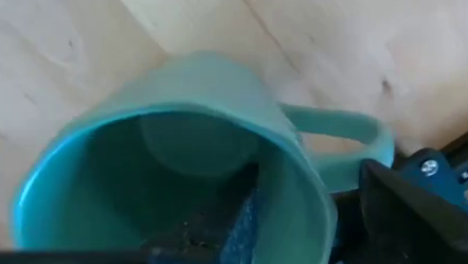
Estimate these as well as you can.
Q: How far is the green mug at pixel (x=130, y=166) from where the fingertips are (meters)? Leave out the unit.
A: 0.093
